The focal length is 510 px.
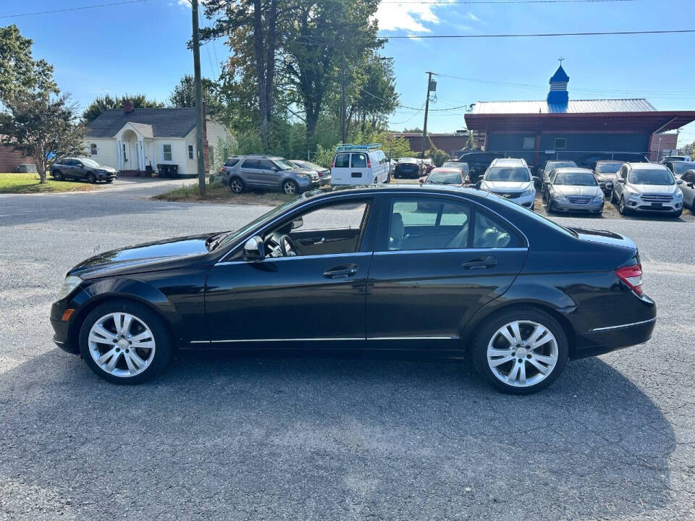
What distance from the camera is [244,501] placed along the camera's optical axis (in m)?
2.67

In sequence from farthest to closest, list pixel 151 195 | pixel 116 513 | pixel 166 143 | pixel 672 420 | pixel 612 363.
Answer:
pixel 166 143
pixel 151 195
pixel 612 363
pixel 672 420
pixel 116 513

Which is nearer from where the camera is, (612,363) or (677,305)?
(612,363)

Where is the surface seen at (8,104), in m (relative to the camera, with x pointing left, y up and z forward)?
(16.33, 7.51, 24.39)

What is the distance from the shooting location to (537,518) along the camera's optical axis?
2547 millimetres

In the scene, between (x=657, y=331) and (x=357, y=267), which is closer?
(x=357, y=267)

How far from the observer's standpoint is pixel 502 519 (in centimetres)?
254

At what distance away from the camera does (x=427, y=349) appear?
3854 mm

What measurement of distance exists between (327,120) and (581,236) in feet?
108

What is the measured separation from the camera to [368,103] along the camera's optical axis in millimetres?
57000

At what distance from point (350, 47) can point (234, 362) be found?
29457 millimetres

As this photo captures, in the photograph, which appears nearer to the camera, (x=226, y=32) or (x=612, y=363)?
(x=612, y=363)

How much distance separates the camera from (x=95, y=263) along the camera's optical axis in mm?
4297

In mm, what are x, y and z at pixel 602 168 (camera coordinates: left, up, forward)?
(-11166, 4007, 22172)

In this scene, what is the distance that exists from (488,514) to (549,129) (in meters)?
33.1

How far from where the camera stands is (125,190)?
26688mm

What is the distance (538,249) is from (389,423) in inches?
66.4

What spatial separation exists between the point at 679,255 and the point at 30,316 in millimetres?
10246

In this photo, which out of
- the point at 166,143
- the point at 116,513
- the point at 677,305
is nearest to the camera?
the point at 116,513

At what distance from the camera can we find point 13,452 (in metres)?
3.08

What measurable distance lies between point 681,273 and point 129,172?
39557mm

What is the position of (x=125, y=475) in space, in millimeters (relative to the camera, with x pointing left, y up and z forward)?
(1262, -1221, 2883)

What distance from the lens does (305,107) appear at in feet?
132
